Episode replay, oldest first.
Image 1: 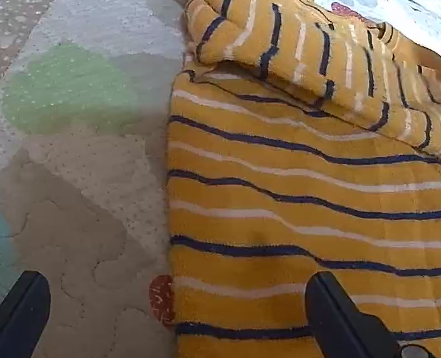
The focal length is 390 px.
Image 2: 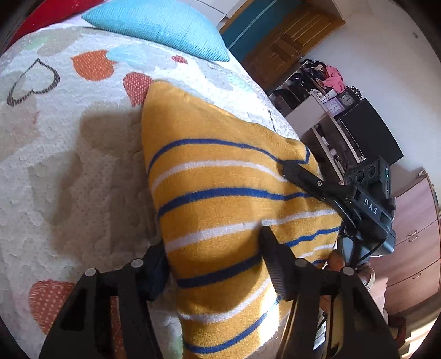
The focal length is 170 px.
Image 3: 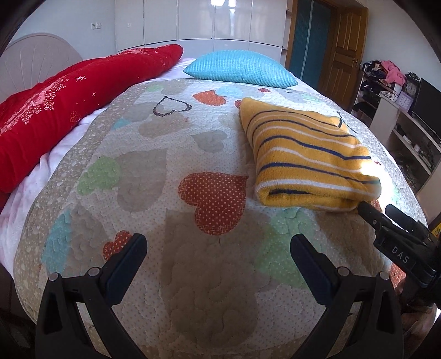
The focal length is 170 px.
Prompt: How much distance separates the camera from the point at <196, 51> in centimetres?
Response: ~161.5cm

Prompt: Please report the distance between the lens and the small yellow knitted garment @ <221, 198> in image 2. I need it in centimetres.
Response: ~10.8cm

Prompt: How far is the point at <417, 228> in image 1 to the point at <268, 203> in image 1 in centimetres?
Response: ~10.6cm

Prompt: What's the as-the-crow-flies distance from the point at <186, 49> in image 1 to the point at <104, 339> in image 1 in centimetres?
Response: ~22.2cm

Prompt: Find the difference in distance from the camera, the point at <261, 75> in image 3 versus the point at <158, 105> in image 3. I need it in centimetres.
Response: ~11.8cm

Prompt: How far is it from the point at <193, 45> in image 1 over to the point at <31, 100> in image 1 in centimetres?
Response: ~12.4cm

